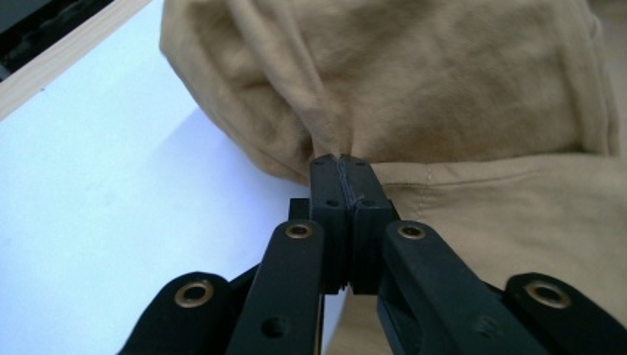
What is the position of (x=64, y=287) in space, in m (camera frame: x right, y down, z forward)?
(-0.131, 0.058, 0.168)

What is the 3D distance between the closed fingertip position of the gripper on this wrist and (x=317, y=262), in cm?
5.1

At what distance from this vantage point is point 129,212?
0.607 feet

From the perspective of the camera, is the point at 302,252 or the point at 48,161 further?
the point at 48,161

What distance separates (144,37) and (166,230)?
7.37 inches

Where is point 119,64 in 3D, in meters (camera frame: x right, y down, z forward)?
(-0.158, -0.092, 0.258)

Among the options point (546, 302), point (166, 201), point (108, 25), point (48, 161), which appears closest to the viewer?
point (546, 302)

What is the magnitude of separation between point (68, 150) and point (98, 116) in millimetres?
31

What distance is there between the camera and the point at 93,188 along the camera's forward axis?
0.20 metres

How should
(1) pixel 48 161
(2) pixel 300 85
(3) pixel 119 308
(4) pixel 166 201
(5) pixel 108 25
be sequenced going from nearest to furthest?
(2) pixel 300 85
(3) pixel 119 308
(4) pixel 166 201
(1) pixel 48 161
(5) pixel 108 25

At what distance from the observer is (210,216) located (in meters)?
0.17

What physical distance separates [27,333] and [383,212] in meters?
0.19

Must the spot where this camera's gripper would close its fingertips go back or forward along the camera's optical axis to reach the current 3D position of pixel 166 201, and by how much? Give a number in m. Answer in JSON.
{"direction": "forward", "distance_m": 0.071}

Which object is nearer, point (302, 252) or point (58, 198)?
point (302, 252)

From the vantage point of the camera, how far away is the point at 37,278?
173 millimetres

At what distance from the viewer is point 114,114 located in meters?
0.23

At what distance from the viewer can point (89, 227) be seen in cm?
18.4

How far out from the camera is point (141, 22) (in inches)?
11.13

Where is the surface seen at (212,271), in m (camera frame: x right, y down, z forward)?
(-0.050, 0.047, 0.159)

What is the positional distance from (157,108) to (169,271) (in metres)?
0.12

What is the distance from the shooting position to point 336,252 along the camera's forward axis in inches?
3.38

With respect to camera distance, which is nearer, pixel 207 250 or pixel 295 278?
pixel 295 278

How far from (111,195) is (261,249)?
0.10 m

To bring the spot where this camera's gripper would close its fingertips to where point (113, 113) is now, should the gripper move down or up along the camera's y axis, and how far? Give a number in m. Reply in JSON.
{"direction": "up", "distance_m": 0.054}

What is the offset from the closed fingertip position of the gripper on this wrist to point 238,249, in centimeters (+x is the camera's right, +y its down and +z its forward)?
(-4.7, 2.9, 4.9)

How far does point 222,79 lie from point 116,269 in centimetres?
11.5

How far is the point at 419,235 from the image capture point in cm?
7.3
